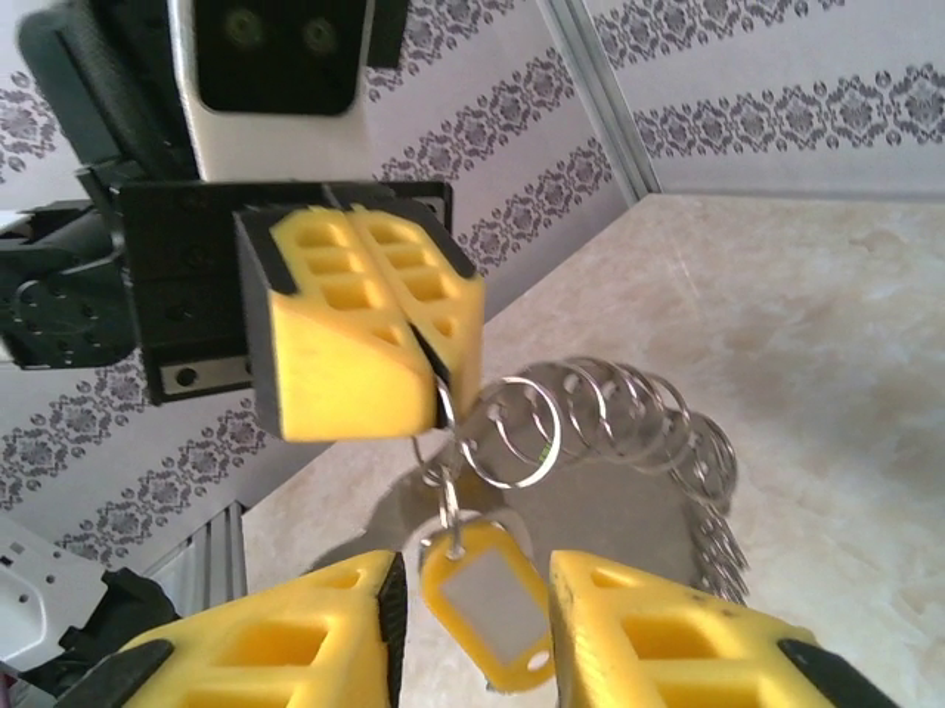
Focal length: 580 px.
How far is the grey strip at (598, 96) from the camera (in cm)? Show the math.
True size ≈ 4.6 cm
Edge pixels: (586, 102), (619, 88)
Size in pixels = √((619 − 586)² + (102 − 88)²) = 36 px
Depth = focal length × true size ÷ size in pixels = 580 × 4.6 ÷ 36 = 74.1 cm
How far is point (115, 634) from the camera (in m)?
0.412
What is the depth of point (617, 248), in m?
0.746
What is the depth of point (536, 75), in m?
0.772
